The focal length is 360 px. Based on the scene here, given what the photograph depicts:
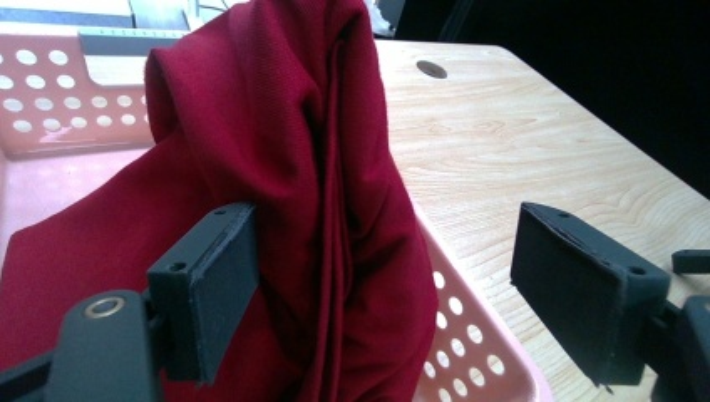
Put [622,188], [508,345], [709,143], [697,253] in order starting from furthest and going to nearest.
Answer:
[709,143], [622,188], [697,253], [508,345]

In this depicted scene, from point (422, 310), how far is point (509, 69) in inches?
23.88

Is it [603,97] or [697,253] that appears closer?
[697,253]

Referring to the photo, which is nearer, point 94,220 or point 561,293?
point 561,293

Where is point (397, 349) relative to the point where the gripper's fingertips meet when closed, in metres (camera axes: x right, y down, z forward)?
(0.006, 0.049, 0.023)

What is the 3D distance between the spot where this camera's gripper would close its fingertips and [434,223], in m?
0.21

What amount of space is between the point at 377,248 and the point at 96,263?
0.13 m

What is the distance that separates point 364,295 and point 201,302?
0.246 feet

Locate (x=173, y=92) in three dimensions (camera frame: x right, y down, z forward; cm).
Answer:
(-4.9, -2.9, 9.8)

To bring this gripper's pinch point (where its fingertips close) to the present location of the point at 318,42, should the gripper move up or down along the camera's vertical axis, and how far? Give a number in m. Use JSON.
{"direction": "up", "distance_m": 0.047}

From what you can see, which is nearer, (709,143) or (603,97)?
(709,143)

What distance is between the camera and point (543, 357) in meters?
0.25

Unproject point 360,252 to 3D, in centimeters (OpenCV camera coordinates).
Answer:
(0.3, 1.9, 13.1)

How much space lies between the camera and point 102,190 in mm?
170

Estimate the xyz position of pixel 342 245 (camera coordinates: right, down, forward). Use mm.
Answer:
(-4, 15, 123)

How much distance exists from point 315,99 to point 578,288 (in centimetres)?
7.5

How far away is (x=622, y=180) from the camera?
1.510 feet

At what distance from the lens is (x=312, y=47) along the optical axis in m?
0.09

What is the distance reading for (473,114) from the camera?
0.47 meters

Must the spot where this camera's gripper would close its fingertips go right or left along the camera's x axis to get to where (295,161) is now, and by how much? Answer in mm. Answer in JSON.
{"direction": "left", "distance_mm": 25}

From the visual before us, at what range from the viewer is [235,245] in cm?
7.6

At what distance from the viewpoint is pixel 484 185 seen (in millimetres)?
369

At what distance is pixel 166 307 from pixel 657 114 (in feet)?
4.81

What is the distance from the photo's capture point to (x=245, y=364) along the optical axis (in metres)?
0.12

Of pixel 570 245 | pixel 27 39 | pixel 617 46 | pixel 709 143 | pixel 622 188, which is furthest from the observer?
pixel 617 46

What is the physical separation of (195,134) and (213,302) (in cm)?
4.8

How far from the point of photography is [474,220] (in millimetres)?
329
